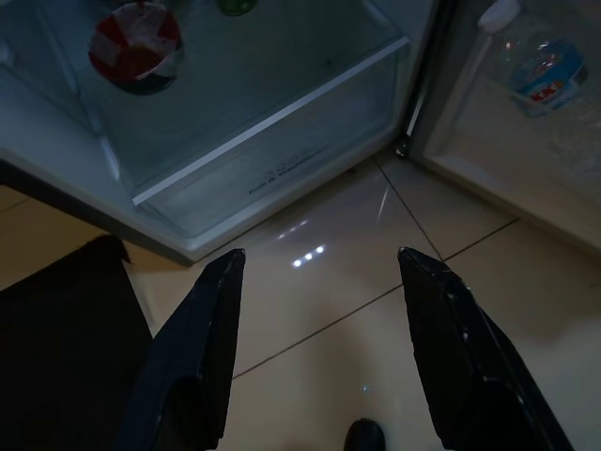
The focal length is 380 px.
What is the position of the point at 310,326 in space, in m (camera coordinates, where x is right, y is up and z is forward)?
(0.011, -0.195, 0.733)

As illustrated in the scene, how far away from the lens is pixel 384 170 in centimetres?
79.9

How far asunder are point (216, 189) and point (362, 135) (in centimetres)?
29.9

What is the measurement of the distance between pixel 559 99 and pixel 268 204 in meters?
0.479

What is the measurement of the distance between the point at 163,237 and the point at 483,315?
1.985ft

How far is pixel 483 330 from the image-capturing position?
73mm

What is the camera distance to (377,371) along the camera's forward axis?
69.7cm

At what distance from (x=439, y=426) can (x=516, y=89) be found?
0.458m

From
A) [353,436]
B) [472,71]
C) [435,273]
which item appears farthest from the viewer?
[353,436]

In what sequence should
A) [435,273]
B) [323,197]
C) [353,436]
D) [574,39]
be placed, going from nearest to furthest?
1. [435,273]
2. [574,39]
3. [353,436]
4. [323,197]

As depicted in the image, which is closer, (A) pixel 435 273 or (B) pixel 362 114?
(A) pixel 435 273

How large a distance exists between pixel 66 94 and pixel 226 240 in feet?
1.187

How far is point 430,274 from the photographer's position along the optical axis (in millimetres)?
90

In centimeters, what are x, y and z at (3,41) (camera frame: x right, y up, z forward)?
(-35.7, 21.7, 44.9)

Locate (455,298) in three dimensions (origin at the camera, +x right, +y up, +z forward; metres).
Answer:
(0.032, -0.015, 0.080)

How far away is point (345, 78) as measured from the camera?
1.708ft

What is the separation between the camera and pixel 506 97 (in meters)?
0.456

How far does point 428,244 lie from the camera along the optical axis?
751mm

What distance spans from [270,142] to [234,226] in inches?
9.01

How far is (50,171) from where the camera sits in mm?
385

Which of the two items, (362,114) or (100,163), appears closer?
(100,163)

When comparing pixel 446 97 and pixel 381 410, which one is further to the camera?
pixel 381 410

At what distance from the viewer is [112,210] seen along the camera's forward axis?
1.570 ft
